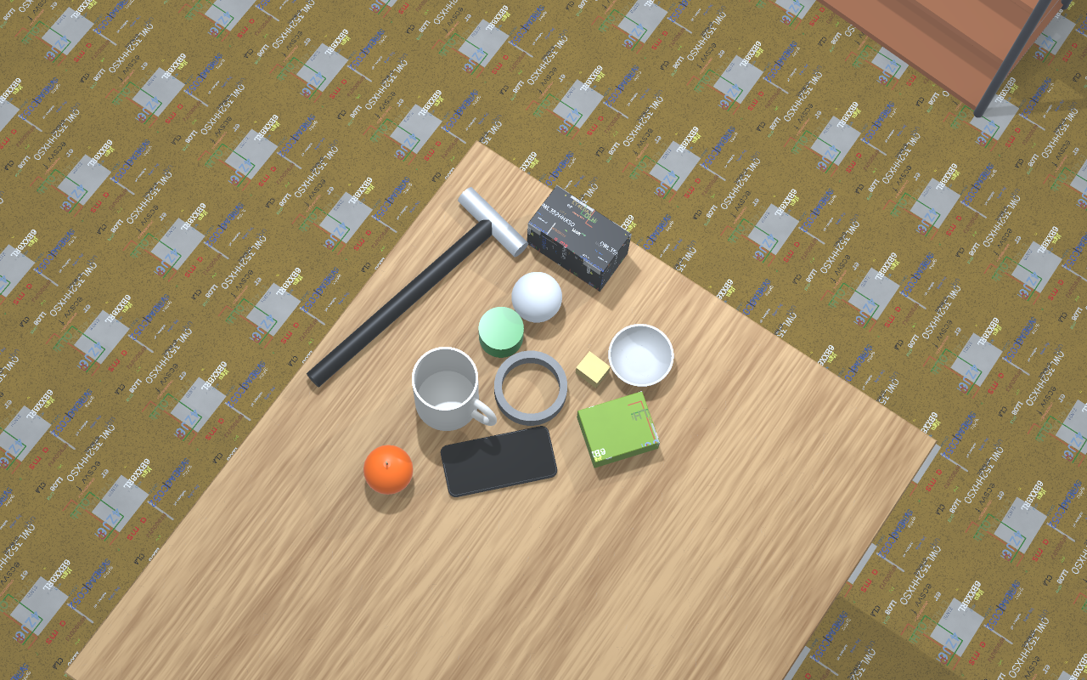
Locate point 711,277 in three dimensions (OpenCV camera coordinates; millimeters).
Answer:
(296, -110, 3193)

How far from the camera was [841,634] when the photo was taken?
3004 millimetres

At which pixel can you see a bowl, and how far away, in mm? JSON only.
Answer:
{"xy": [640, 354], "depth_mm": 2391}

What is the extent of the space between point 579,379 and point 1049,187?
1.276 m

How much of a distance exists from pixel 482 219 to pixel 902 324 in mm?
1042

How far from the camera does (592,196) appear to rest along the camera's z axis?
3234 millimetres

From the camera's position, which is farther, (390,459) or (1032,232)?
(1032,232)

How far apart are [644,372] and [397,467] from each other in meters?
0.354

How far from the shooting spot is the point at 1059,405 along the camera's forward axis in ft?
10.289

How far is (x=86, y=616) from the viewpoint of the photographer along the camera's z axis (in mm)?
2980

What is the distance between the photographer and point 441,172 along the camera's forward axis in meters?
3.241

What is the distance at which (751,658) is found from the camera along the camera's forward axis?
2.276 metres

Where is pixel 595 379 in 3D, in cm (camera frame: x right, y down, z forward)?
(6.8, 5.1, 235.8)

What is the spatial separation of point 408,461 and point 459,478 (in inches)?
2.97

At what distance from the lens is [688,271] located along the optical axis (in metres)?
3.195

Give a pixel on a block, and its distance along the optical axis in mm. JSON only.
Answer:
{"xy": [593, 370], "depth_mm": 2362}

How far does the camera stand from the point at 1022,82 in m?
3.327
